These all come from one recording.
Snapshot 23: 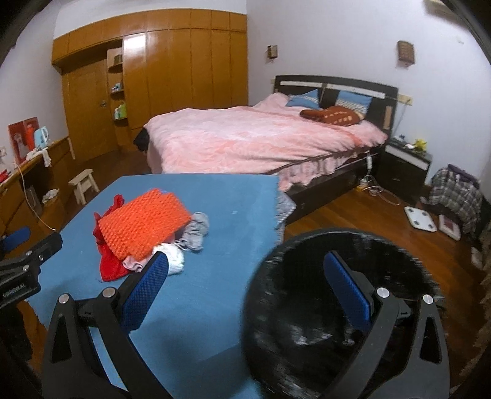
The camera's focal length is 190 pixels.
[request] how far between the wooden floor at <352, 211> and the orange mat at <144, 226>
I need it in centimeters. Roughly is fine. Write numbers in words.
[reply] one hundred thirty-one centimetres
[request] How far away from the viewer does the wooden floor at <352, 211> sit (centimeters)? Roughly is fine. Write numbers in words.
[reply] one hundred twenty centimetres
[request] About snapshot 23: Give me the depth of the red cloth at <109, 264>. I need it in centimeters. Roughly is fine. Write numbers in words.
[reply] twenty-five centimetres
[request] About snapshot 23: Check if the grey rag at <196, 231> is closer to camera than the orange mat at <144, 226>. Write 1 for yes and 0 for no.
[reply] 0
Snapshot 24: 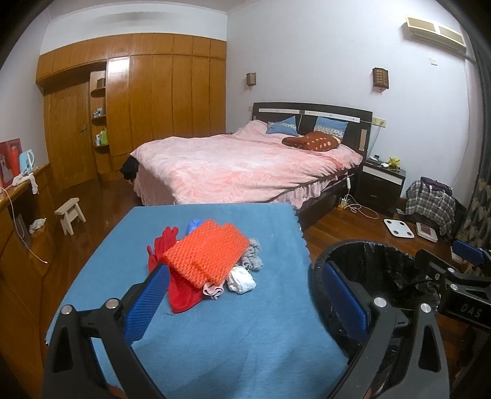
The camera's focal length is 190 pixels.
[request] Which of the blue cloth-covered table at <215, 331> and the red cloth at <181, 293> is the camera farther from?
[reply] the red cloth
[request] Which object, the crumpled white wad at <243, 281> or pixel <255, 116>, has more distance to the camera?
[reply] pixel <255, 116>
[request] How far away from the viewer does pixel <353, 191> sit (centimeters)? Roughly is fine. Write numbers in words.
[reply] one hundred seventy-five centimetres
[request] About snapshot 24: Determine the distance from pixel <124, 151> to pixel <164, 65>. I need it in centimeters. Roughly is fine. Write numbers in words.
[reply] one hundred sixty centimetres
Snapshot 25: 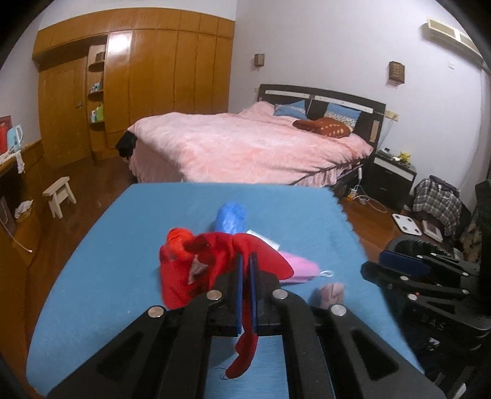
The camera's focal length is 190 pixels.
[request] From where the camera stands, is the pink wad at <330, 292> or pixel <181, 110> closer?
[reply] the pink wad at <330, 292>
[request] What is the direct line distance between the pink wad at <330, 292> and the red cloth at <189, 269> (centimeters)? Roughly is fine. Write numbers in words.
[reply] eighteen centimetres
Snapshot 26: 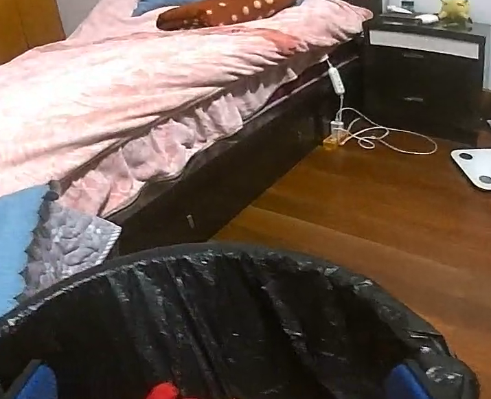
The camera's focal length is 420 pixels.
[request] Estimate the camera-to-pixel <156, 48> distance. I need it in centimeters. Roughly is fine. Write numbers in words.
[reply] one hundred nineteen centimetres
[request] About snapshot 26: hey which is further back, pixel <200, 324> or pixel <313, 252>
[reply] pixel <313, 252>
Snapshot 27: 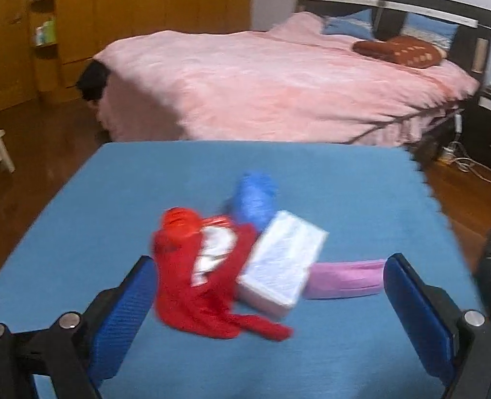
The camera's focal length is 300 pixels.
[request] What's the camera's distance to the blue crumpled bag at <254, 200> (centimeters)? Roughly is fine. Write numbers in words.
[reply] thirty-two centimetres
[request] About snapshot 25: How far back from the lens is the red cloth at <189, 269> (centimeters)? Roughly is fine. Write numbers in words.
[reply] nineteen centimetres
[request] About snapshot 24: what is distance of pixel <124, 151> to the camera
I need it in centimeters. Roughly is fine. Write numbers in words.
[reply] two hundred forty-six centimetres
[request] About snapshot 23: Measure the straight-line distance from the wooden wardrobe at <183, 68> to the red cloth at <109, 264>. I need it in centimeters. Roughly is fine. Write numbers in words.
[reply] three hundred twenty-seven centimetres
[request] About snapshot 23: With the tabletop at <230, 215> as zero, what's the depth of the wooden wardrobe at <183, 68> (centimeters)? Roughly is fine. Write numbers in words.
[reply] two hundred one centimetres
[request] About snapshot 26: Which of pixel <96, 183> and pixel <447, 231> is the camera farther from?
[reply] pixel <447, 231>
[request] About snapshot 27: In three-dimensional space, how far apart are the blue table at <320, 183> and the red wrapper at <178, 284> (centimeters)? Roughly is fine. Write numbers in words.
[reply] twenty-seven centimetres
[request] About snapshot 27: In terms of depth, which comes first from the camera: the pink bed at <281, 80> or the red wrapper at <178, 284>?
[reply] the red wrapper
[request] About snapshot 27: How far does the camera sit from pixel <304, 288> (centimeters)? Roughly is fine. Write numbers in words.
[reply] twenty-seven centimetres
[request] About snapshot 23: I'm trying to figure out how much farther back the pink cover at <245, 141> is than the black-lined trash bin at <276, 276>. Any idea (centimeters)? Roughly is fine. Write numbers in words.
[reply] fifty-nine centimetres
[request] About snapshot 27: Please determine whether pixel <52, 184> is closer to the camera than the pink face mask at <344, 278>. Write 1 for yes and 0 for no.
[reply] 0
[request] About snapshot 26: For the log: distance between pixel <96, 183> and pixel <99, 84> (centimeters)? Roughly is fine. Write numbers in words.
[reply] twenty-five centimetres
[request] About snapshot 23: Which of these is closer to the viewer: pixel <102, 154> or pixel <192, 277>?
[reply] pixel <192, 277>
